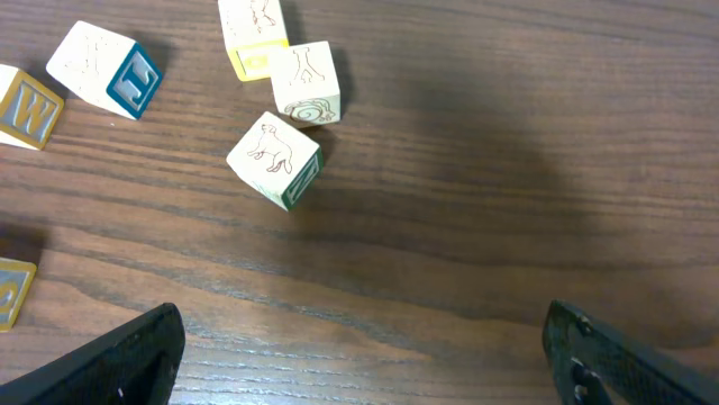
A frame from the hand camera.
> Want to know: the white block at <306, 84> or the yellow-orange block at <30, 106>, nearer the gripper tips?
Pretty sure it's the white block.
